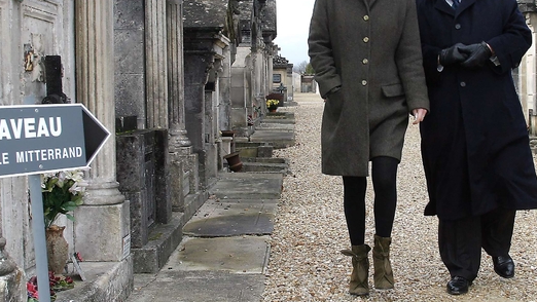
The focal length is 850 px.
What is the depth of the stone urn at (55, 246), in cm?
469.9
